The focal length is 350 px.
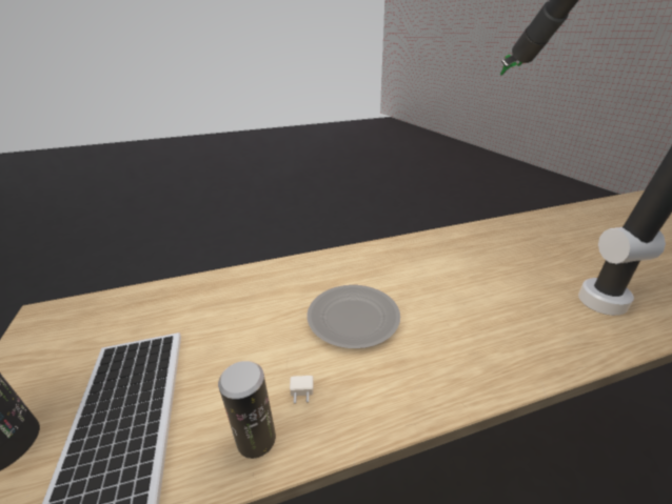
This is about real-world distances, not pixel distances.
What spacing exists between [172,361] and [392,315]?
1.296 feet

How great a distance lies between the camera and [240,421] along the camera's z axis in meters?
0.417

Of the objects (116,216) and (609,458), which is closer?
(609,458)

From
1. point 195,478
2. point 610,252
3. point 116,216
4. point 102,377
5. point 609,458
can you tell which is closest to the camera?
point 195,478

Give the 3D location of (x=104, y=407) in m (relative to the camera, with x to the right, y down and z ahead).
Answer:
(-0.337, 0.228, 0.515)

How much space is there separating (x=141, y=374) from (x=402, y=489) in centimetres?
79.1

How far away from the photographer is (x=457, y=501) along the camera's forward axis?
94.7 cm

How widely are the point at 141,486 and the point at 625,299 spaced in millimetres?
835

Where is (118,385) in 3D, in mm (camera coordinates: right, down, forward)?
(-337, 208, 547)

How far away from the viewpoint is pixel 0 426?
0.444 meters

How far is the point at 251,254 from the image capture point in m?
2.033

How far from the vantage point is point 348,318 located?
68.2 cm

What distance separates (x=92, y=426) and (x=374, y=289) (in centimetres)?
51.3

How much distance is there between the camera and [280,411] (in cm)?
52.1

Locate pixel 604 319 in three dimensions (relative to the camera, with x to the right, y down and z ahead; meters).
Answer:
(0.508, 0.128, 0.670)

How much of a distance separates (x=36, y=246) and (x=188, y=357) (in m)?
2.217

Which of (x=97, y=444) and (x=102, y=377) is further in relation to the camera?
(x=102, y=377)

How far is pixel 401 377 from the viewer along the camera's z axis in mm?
569

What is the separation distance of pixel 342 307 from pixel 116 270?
1.707m

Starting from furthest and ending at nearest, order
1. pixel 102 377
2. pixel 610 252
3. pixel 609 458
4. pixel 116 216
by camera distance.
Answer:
pixel 116 216, pixel 609 458, pixel 610 252, pixel 102 377

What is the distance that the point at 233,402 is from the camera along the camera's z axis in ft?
1.307

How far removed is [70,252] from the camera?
2099 mm
